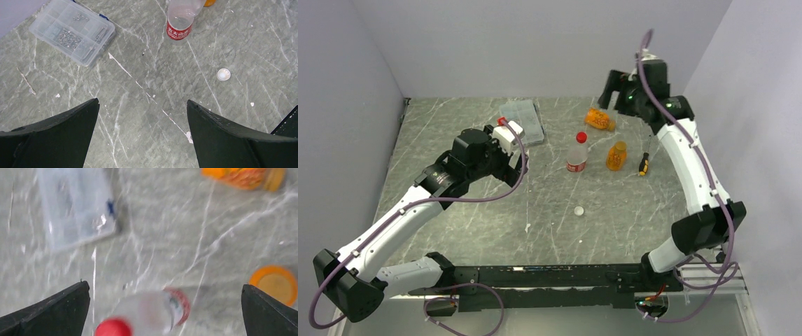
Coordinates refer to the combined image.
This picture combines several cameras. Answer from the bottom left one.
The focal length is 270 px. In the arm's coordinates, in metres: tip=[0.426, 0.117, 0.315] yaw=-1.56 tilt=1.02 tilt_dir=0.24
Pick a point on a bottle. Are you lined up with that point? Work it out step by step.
Bottle: pixel (151, 311)
Where the gripper would land if it went straight down: (239, 286)
Error right in the picture ≈ -0.073 m
Error up in the picture ≈ -0.027 m
Picture right, in the arm's axes = (cos(yaw), sin(yaw)) = (cos(-1.56), sin(-1.56)) = (0.011, -1.000)
Picture up, in the arm's axes = (-sin(yaw), cos(yaw)) = (1.000, 0.011)
Move = error right · picture right + error up · picture up = -0.073 · (0.011, -1.000) + (-0.027) · (1.000, 0.011) = (-0.028, 0.073) m
Goal = tip + move = (0.426, 0.117) + (-0.028, 0.073) = (0.398, 0.190) m
Length of the move = √((-0.028)² + 0.073²) = 0.078 m
Lined up (within 0.02 m)? 0.078 ≥ 0.02, so no
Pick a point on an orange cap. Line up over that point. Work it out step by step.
Orange cap: pixel (274, 284)
Where the gripper would land if it went straight down: (239, 286)
Error right in the picture ≈ 0.055 m
Error up in the picture ≈ 0.002 m
Picture right, in the arm's axes = (cos(yaw), sin(yaw)) = (cos(-1.56), sin(-1.56)) = (0.011, -1.000)
Picture up, in the arm's axes = (-sin(yaw), cos(yaw)) = (1.000, 0.011)
Move = error right · picture right + error up · picture up = 0.055 · (0.011, -1.000) + 0.002 · (1.000, 0.011) = (0.003, -0.055) m
Goal = tip + move = (0.426, 0.117) + (0.003, -0.055) = (0.429, 0.062) m
Length of the move = √(0.003² + (-0.055)²) = 0.055 m
Already lined up (within 0.02 m)? 0.055 ≥ 0.02, so no
